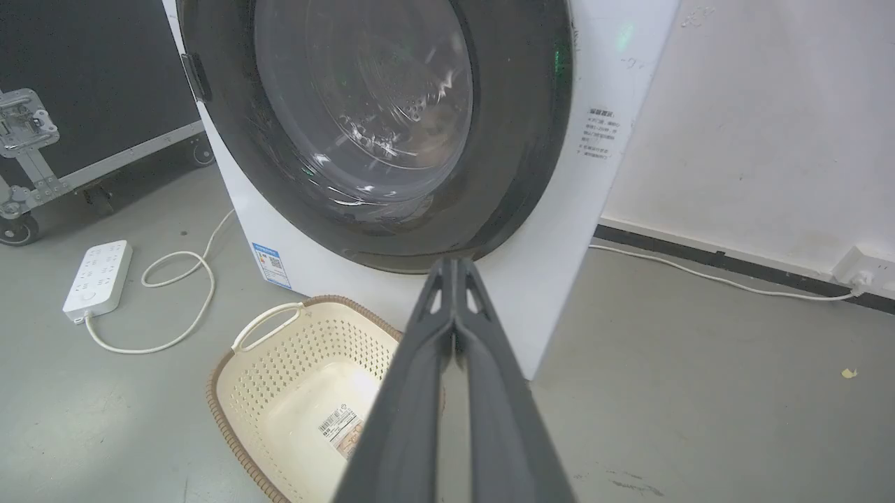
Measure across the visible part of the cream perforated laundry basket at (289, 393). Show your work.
True size ≈ 27.1 cm
Opposite edges: (254, 480), (330, 296)
Size in pixels = √((330 - 254)² + (480 - 296)²) = 199 px
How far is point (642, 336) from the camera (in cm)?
73.3
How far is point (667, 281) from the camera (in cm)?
86.5
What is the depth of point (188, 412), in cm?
56.9
